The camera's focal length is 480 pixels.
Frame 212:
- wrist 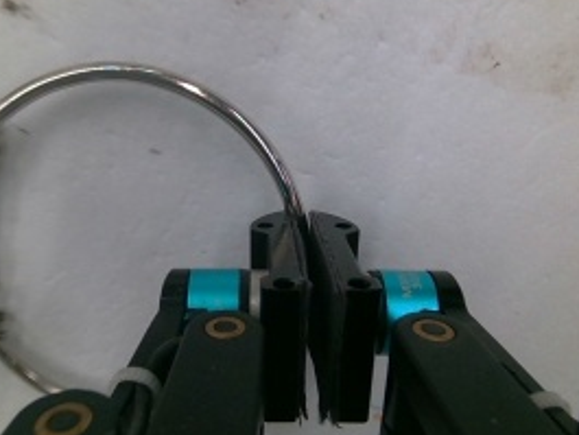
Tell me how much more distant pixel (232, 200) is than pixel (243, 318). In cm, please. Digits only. 4.2
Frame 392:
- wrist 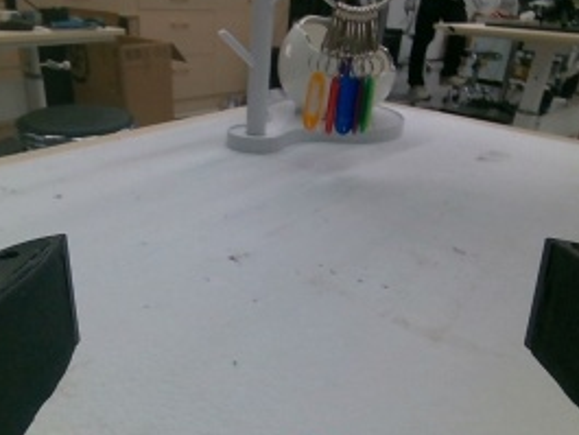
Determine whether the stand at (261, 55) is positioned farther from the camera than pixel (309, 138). nope
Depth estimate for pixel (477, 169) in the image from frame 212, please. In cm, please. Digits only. 10.8
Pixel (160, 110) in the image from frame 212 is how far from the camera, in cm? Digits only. 10.3
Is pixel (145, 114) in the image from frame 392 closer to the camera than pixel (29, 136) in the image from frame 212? nope
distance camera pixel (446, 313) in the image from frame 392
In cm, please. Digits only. 25.0
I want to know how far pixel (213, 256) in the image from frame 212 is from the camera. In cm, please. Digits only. 11.3
